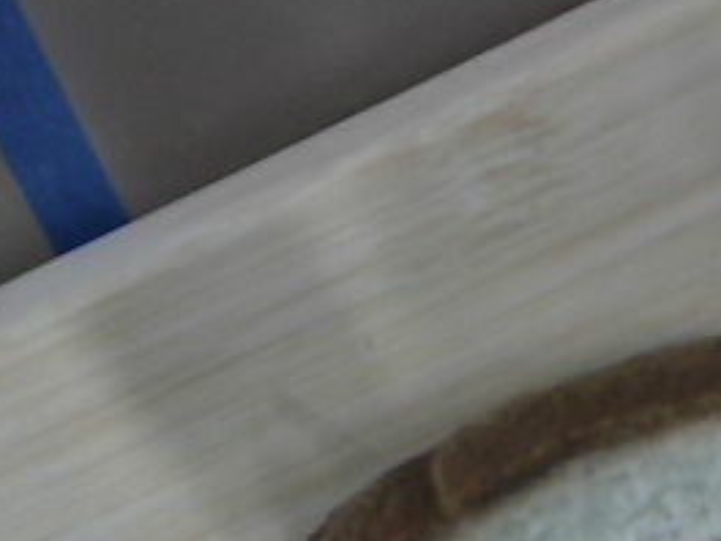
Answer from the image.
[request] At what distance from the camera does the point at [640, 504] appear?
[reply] In this image, the depth of the point at [640, 504] is roughly 0.152 m.
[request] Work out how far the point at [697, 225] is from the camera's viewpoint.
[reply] From the lens, the point at [697, 225] is about 0.155 m away.
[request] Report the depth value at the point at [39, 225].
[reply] The point at [39, 225] has a depth from the camera of 0.154 m.
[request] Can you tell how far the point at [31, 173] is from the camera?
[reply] The distance from the camera to the point at [31, 173] comes out to 0.152 m.
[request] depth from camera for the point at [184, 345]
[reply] The estimated depth of the point at [184, 345] from the camera is 0.148 m.
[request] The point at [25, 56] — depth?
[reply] From the look of it, the point at [25, 56] is 0.148 m from the camera.
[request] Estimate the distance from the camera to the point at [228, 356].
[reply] The point at [228, 356] has a depth from the camera of 0.149 m.
